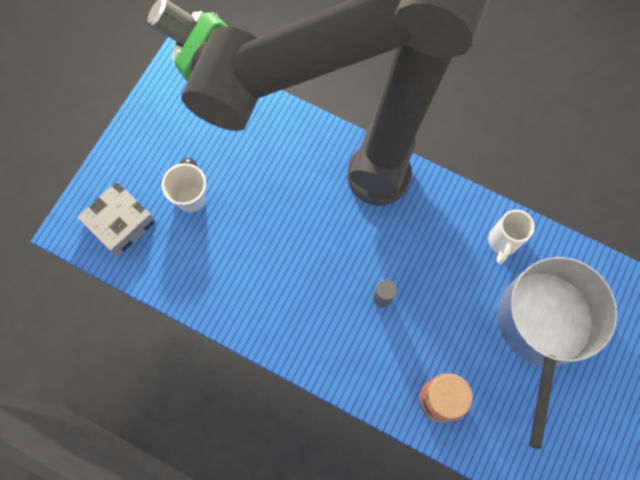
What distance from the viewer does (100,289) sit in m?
2.238

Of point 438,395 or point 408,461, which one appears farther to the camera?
point 408,461

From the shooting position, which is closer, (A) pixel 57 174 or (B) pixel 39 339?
(B) pixel 39 339

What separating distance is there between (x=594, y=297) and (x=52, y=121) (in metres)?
1.862

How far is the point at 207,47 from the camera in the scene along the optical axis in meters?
1.019

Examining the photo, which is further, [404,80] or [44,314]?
[44,314]

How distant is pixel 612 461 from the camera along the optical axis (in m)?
1.349

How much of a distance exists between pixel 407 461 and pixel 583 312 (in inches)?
35.09

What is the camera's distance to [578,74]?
247.5 centimetres

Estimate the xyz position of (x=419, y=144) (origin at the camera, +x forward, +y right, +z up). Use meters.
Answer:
(2.392, 0.342, 0.328)

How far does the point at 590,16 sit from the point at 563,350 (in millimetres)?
1620

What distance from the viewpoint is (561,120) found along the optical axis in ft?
7.949

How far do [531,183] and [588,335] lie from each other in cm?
103.1

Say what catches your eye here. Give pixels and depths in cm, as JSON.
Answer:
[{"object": "cylinder", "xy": [384, 293], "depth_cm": 135.7}, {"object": "mug", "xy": [515, 229], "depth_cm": 146.7}]

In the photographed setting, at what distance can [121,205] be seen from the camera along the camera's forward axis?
1.430 metres

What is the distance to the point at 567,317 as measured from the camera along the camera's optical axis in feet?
4.671

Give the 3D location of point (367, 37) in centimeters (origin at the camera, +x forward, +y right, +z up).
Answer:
(90.5, 6.2, 26.3)

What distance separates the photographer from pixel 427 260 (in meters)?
1.460
